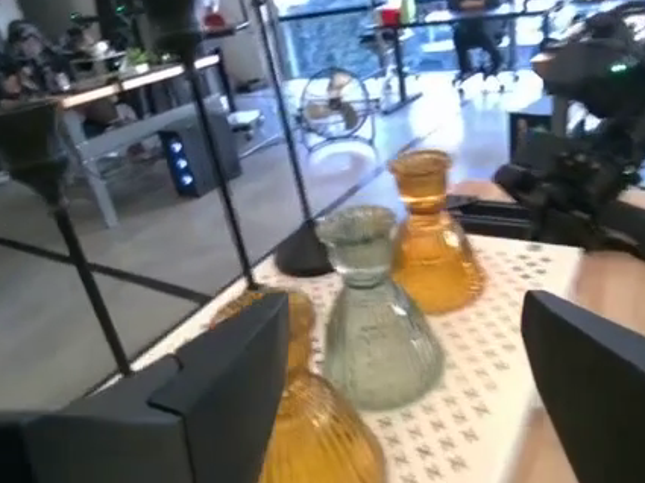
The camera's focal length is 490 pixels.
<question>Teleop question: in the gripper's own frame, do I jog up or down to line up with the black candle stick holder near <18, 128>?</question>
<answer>Up</answer>
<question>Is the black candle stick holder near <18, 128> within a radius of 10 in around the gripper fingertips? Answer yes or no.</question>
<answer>Yes</answer>
